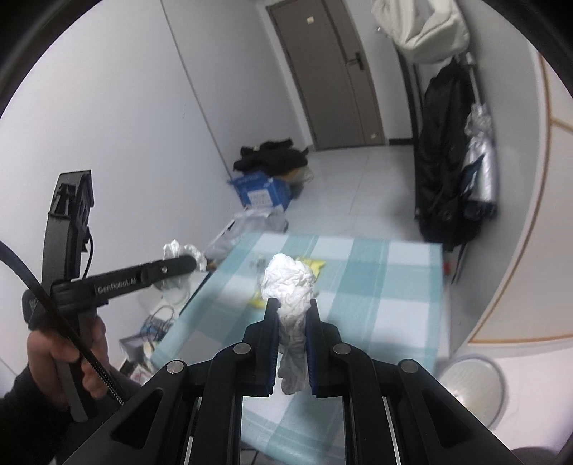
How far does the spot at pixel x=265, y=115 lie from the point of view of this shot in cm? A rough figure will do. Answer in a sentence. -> From the lens, the spot at pixel x=265, y=115 is about 165 centimeters away.
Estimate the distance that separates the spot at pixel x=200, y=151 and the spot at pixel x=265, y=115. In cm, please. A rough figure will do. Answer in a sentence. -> From the spot at pixel x=200, y=151 to the spot at pixel x=265, y=115 it is 85 centimeters.
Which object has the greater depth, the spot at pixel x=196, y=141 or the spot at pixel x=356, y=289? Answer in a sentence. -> Of the spot at pixel x=196, y=141 and the spot at pixel x=356, y=289, the camera is farther from the spot at pixel x=196, y=141.
